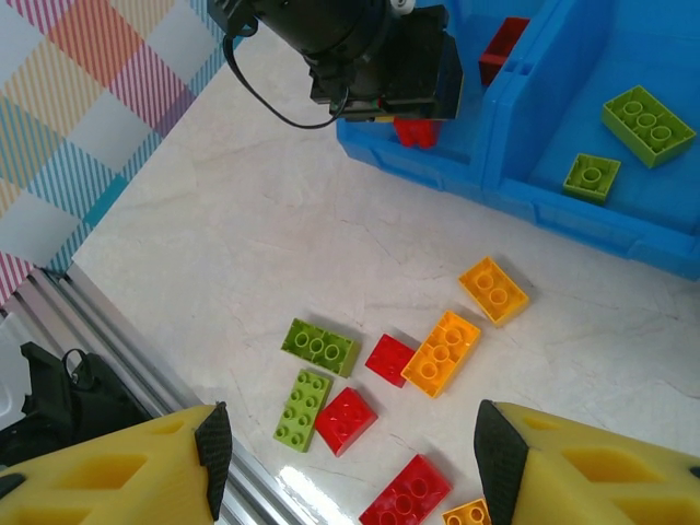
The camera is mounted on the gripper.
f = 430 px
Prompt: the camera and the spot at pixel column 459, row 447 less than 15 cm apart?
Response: no

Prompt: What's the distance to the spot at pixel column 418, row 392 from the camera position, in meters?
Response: 0.347 m

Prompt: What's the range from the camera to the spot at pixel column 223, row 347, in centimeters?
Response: 43.6 cm

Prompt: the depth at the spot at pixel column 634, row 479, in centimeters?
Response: 6.5 cm

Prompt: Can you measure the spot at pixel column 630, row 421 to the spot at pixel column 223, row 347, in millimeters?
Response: 350 mm

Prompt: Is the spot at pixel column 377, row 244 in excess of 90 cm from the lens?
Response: no

